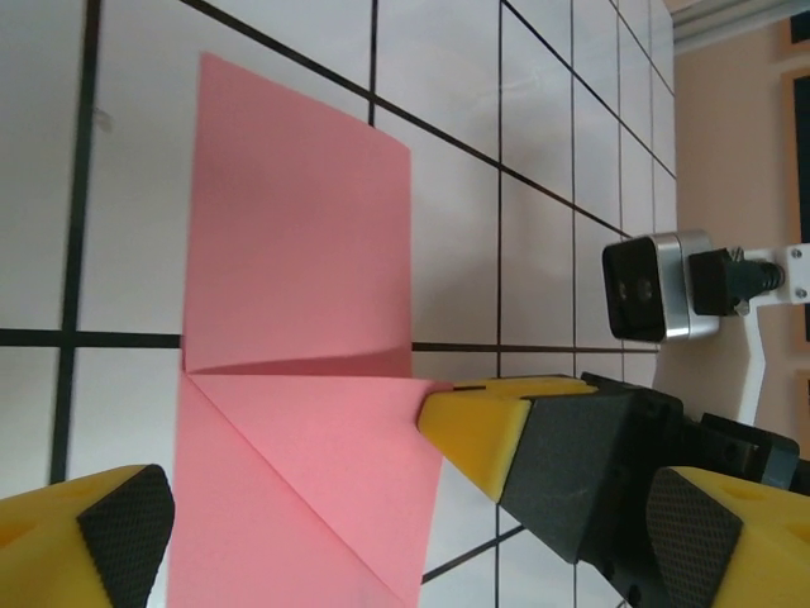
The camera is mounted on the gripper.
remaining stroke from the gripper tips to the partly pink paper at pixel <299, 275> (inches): 4
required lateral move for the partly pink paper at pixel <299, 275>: left
